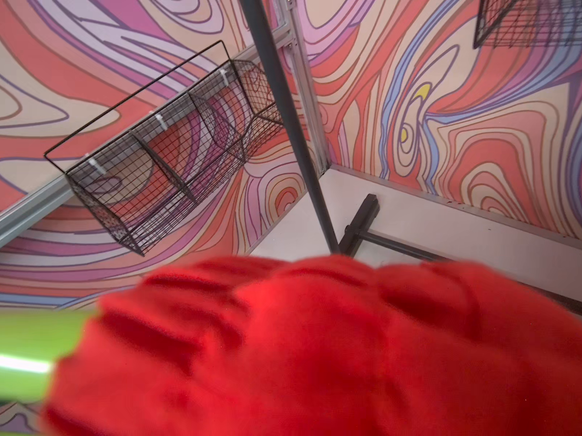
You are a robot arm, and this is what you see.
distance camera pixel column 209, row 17 19in.
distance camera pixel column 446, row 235 21in.
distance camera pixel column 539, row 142 17in.
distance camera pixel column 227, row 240 27in.
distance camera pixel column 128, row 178 19in.
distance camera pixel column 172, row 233 23in.
